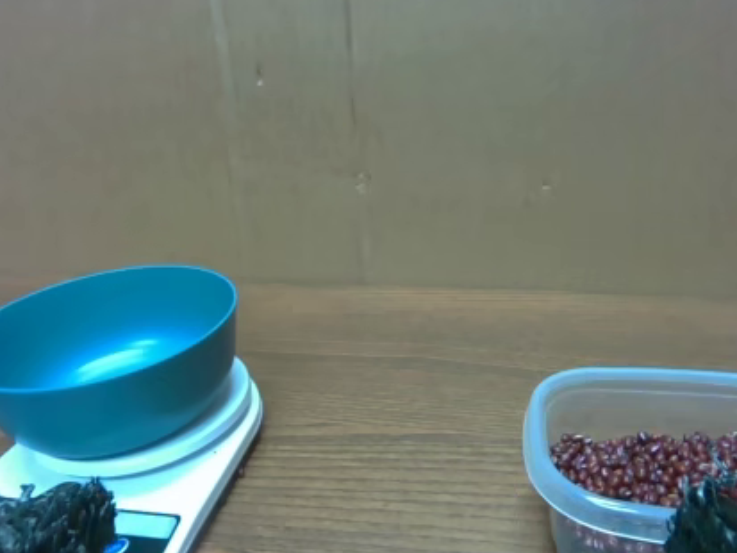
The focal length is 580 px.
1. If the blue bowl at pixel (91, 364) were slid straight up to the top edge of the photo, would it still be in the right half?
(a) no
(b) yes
a
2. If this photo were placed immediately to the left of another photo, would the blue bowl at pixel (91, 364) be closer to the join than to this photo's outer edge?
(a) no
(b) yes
a
